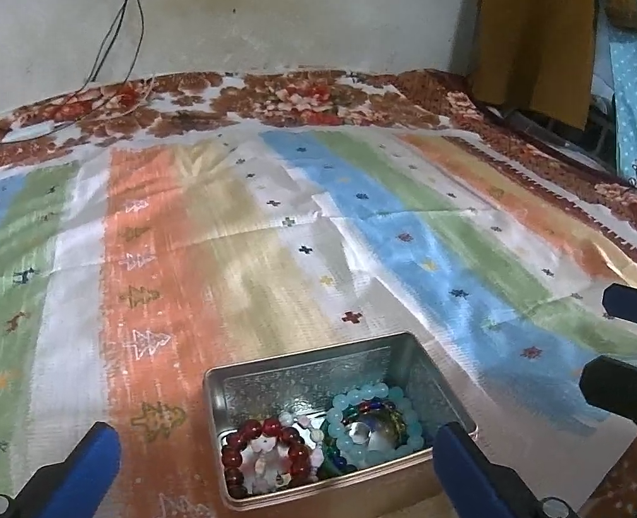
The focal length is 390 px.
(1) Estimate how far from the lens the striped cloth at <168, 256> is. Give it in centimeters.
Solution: 41.9
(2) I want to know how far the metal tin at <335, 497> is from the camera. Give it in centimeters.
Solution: 16.3
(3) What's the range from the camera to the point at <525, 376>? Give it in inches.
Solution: 12.3
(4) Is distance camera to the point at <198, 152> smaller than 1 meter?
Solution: yes
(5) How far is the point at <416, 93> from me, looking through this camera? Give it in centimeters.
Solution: 116.3
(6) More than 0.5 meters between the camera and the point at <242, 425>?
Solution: no
